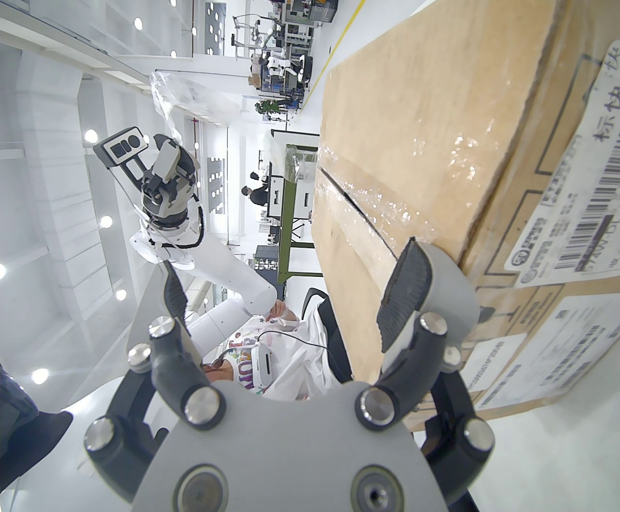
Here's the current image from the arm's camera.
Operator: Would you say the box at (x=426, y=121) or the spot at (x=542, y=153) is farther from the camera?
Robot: The box at (x=426, y=121) is the more distant one.
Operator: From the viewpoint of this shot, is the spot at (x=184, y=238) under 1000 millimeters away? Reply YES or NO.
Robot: YES
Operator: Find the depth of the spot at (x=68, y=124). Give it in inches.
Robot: Around 144.8 inches.
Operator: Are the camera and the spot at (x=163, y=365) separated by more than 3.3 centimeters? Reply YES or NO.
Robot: YES
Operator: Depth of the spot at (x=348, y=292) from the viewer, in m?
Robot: I'd say 0.216 meters.
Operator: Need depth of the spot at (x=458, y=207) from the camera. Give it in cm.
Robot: Depth: 7.9 centimeters.
